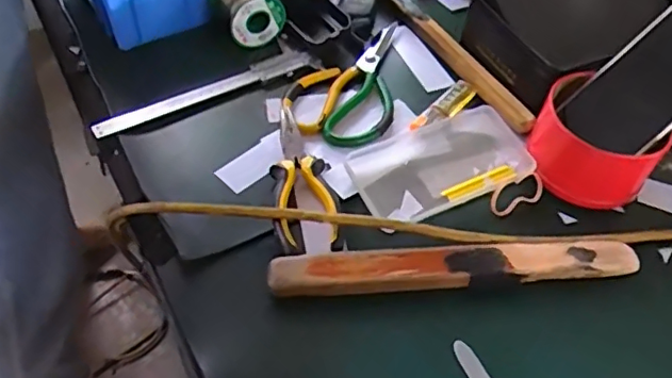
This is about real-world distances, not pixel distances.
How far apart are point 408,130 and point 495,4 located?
167mm

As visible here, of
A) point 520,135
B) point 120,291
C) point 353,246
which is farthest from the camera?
point 120,291

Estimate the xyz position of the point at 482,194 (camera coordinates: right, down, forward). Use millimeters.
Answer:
(123, 4, 502)

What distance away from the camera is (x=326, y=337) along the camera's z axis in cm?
42.7

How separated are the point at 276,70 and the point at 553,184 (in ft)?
0.929

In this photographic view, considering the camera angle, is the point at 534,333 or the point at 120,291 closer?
the point at 534,333

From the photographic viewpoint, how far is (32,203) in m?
0.669

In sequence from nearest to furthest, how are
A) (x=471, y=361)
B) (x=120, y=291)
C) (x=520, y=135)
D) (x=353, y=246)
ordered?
(x=471, y=361)
(x=353, y=246)
(x=520, y=135)
(x=120, y=291)

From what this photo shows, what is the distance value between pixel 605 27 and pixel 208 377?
0.477 metres

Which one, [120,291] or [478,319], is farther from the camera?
[120,291]

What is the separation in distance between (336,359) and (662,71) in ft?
1.149

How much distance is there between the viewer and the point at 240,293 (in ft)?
1.460

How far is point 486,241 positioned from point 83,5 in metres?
0.490

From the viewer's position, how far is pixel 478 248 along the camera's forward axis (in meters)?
0.455

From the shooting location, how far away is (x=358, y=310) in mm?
437

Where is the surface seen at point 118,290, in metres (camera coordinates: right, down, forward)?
(-0.444, 0.206, 1.228)

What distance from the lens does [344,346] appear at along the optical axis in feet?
1.389

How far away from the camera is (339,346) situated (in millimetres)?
423

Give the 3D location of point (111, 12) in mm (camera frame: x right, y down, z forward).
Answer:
(-213, -168, 562)

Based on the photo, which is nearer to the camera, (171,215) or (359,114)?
(171,215)

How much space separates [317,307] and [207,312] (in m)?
0.080

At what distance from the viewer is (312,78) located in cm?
58.6

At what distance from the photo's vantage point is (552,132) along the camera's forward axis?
19.65 inches
